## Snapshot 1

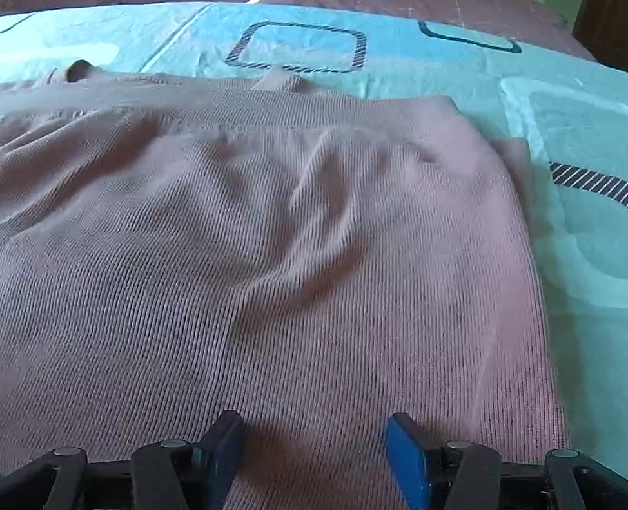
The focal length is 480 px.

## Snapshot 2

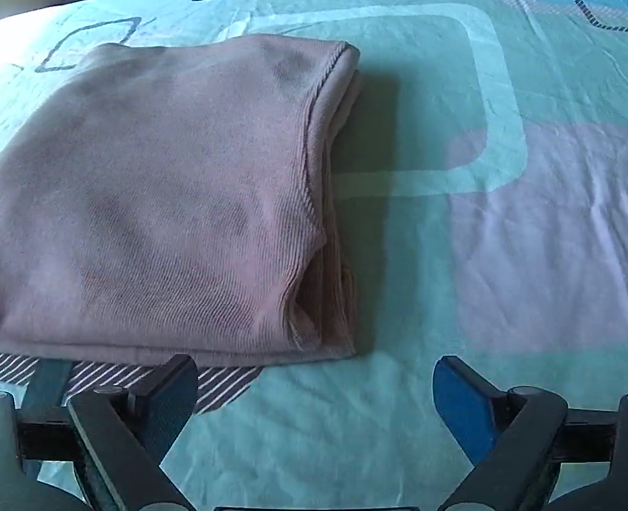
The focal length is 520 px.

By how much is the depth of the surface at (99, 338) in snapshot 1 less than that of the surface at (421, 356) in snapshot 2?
6.1cm.
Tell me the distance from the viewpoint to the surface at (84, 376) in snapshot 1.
Roughly 16.0cm.
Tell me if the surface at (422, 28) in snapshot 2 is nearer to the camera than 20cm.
No.
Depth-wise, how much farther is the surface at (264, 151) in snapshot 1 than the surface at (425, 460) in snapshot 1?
Roughly 16.6cm.
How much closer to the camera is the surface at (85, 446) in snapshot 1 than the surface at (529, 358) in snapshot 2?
7.7cm.
